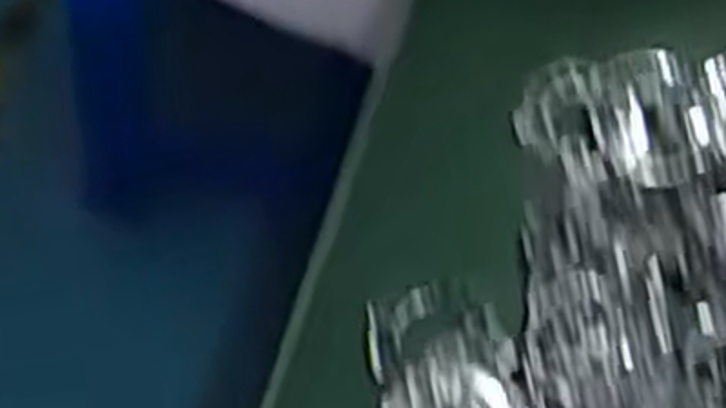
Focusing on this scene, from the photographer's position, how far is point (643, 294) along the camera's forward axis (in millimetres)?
630

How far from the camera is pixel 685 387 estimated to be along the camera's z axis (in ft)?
1.993

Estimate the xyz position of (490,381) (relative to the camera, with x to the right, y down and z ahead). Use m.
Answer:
(0.056, 0.078, 0.622)

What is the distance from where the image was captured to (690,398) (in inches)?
23.84

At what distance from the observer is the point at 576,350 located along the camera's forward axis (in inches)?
24.43

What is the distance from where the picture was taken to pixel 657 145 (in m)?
0.680

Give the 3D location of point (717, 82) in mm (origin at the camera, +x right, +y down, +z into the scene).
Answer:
(170, -58, 693)

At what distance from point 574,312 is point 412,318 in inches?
2.85

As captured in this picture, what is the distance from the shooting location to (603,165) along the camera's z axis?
27.01 inches

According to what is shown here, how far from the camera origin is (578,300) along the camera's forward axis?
62.9cm

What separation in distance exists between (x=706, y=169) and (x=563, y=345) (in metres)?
0.123

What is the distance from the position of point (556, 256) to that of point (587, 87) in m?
0.096

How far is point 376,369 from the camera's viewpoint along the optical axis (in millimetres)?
646

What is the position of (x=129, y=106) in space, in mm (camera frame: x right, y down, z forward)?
(-273, -115, 1653)

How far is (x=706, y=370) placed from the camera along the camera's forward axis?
0.609 m
